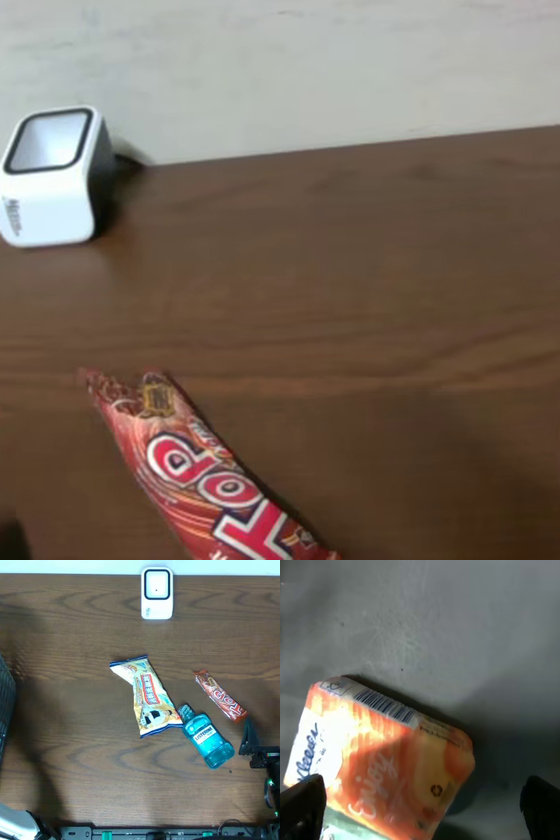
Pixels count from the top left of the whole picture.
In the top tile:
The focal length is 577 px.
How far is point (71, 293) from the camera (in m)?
0.433
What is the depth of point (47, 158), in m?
0.488
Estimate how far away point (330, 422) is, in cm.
29.7
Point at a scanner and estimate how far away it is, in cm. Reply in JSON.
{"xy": [50, 176], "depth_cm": 47.1}
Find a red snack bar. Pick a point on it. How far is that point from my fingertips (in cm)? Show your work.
Where the fingertips would meet: pixel (264, 449), depth: about 9.5 cm
Red snack bar: pixel (210, 472), depth: about 25.9 cm
Ahead = object depth - fingertip depth = 25.9 - 9.5 = 16.4 cm
Right of the fingertips: about -2.5 cm
Down from the fingertips: about 7.1 cm
Straight-line distance = sqrt(ahead^2 + right^2 + down^2) = sqrt(16.4^2 + (-2.5)^2 + 7.1^2) = 18.0 cm
